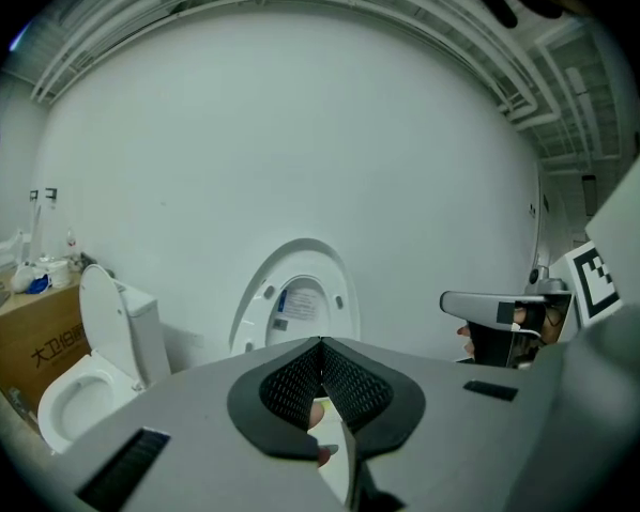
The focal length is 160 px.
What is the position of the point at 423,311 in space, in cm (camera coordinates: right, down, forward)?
(53.0, 28.6, 72.3)

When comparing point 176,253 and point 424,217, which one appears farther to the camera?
point 424,217

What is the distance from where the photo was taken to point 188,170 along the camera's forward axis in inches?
20.18

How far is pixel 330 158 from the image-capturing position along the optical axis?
582 millimetres

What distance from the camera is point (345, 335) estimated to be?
0.557 meters

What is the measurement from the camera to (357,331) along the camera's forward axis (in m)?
0.513

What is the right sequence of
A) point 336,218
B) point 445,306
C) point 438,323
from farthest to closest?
point 438,323 > point 336,218 > point 445,306

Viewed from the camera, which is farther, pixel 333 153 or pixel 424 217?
pixel 424 217

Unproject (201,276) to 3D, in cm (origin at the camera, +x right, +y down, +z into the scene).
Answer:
(-48.3, 8.3, 57.3)

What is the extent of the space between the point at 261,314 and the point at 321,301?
0.209 metres

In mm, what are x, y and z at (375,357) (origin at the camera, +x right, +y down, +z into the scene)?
(29, 53, 73)

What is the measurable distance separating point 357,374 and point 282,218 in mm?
580

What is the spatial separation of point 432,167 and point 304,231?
70.1 cm

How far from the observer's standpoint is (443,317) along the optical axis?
752mm

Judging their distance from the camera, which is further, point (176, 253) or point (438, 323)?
point (438, 323)

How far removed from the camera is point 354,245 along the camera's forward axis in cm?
63.6

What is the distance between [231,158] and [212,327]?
0.719 metres

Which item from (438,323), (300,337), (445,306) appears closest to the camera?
(445,306)

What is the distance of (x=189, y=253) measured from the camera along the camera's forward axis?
555 millimetres

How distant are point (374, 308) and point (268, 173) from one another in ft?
2.338

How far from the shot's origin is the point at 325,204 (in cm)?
60.4

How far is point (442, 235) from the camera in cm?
68.6

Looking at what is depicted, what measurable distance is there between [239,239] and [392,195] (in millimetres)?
648
